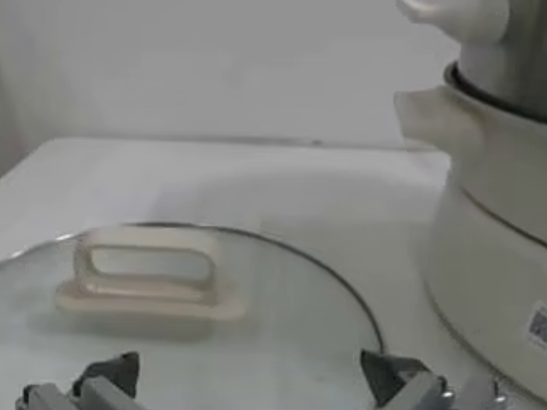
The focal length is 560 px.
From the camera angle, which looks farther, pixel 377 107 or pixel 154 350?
pixel 377 107

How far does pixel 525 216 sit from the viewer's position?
28.9 cm

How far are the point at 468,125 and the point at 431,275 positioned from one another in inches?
4.59

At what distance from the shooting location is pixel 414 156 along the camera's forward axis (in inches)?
26.47

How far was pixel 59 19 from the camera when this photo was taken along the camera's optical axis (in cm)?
63.2

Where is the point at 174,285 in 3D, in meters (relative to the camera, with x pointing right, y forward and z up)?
(-0.060, 0.330, -0.049)

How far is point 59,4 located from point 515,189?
1.777ft

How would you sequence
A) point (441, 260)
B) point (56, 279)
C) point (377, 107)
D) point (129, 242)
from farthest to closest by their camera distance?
point (377, 107), point (56, 279), point (441, 260), point (129, 242)

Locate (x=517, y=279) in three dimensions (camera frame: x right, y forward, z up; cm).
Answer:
(12.4, 29.7, -3.8)

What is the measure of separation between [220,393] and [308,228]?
0.713ft

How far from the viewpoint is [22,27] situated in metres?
0.635

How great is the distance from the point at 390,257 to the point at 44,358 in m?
0.271

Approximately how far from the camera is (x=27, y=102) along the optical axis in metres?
0.672

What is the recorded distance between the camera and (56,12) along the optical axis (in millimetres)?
629

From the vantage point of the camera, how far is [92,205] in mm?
516

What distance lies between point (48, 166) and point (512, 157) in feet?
1.587

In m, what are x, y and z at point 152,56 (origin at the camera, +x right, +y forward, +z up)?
(-0.143, 0.650, 0.173)

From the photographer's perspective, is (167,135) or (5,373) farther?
(167,135)

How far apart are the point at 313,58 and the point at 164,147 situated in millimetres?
202

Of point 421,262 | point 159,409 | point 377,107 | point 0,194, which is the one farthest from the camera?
point 377,107

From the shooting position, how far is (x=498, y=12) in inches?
11.22

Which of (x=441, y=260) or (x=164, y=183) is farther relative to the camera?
(x=164, y=183)

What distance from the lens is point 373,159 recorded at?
662 millimetres
